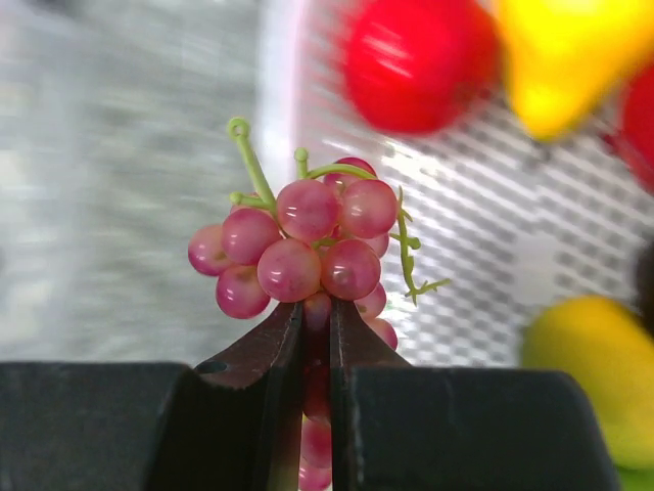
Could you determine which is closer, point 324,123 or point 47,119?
point 324,123

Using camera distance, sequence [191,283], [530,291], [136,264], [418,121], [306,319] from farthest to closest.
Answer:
[136,264]
[191,283]
[530,291]
[418,121]
[306,319]

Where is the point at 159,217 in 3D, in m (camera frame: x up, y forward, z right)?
(0.022, 0.345, -0.151)

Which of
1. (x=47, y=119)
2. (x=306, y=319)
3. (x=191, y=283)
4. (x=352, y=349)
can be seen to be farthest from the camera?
(x=47, y=119)

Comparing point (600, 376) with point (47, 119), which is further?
point (47, 119)

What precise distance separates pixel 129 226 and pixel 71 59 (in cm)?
17.3

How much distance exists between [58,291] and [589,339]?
46.4 cm

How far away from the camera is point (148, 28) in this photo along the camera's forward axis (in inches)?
13.21

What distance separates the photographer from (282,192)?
12.0 centimetres

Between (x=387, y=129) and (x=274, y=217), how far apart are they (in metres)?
0.11

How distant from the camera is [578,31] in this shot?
0.16 meters

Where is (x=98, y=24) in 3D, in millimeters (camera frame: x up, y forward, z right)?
(198, 360, -213)

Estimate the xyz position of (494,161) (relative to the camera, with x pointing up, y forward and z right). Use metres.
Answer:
(0.047, 0.230, 0.091)

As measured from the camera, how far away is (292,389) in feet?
0.23

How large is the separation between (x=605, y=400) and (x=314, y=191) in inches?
5.67

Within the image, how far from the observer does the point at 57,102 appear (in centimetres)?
39.1

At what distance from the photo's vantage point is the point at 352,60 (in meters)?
0.19

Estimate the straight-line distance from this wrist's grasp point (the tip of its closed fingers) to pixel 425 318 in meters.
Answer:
0.12

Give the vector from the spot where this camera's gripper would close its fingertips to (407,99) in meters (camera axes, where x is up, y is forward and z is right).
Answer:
(0.085, 0.037, 0.039)

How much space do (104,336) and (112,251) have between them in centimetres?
8.6

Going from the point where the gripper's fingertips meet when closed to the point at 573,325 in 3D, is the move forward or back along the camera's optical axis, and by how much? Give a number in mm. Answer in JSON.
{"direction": "forward", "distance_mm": 22}

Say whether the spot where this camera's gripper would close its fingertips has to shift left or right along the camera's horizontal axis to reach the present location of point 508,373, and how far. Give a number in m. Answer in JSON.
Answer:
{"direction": "right", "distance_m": 0.020}

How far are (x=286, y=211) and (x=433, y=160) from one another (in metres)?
0.15

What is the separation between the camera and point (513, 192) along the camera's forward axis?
0.744 ft

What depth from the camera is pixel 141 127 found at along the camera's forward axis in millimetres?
347

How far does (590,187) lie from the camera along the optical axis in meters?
0.21

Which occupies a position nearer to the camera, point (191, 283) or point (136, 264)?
point (191, 283)
